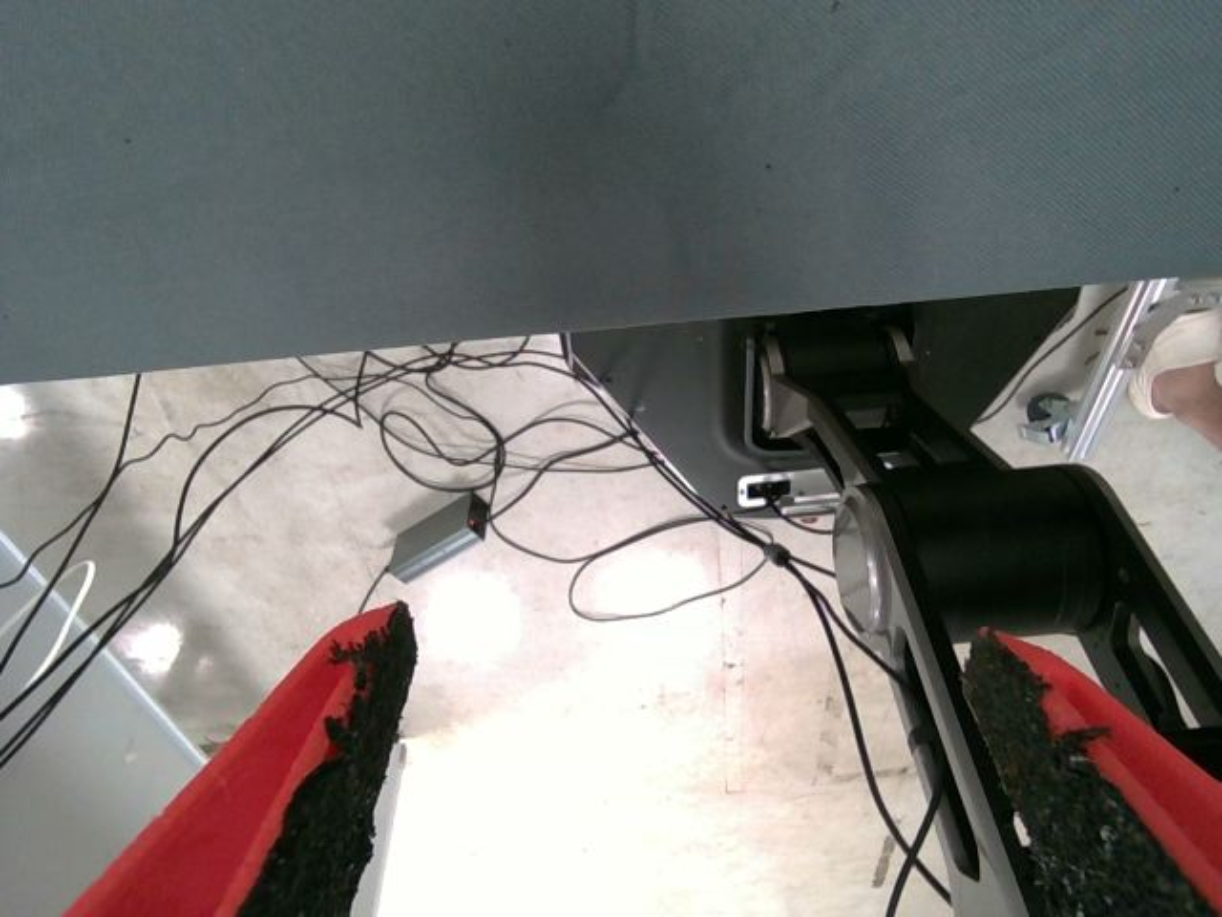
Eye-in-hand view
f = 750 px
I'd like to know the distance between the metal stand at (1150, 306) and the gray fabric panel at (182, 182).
134.3 centimeters.
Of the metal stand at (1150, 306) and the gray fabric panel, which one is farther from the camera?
The metal stand.
